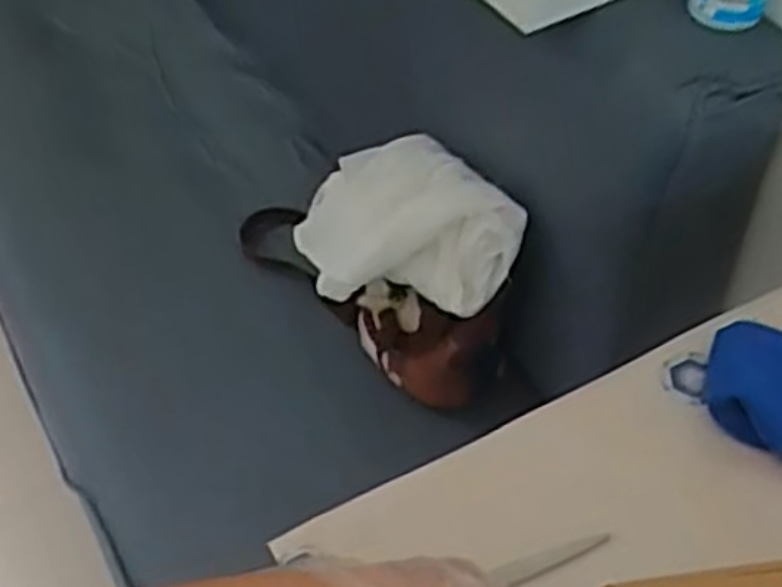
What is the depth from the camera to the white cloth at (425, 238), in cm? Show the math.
Opposite edges: (294, 227), (527, 225)
Real size across the line of sight: about 24.6 cm
Apparent size = sqrt((527 - 294)^2 + (227 - 225)^2) = 233 px
Focal length: about 1000 px
Distance = focal length * real size / apparent size = 1000 * 24.6 / 233 = 105.6 cm
